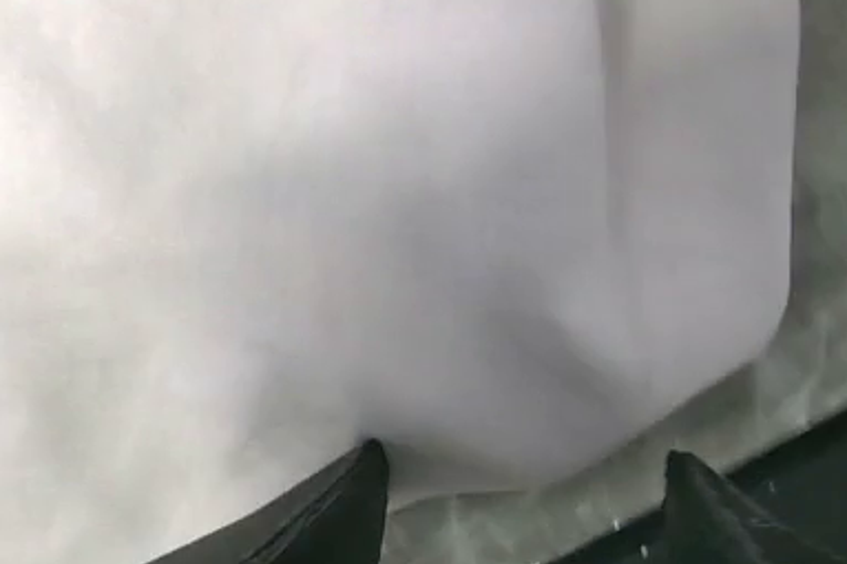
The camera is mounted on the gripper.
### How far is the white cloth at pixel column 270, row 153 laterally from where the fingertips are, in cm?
left: 3.4 centimeters

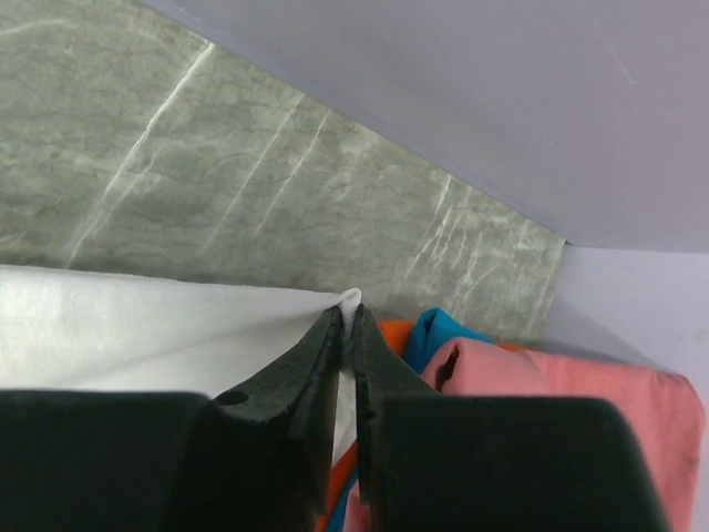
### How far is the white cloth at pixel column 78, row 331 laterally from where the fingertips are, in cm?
left: 10.6 centimeters

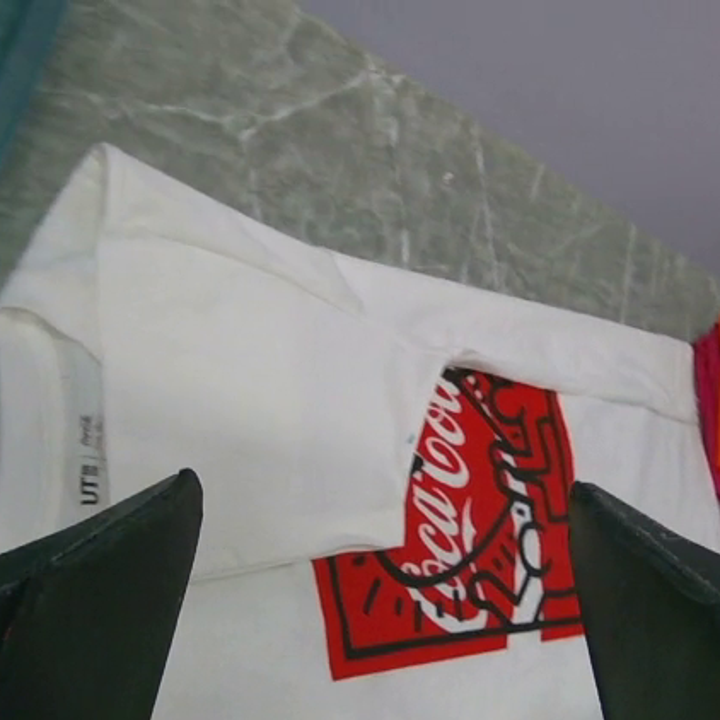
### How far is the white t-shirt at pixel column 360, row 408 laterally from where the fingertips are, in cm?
left: 2.9 centimeters

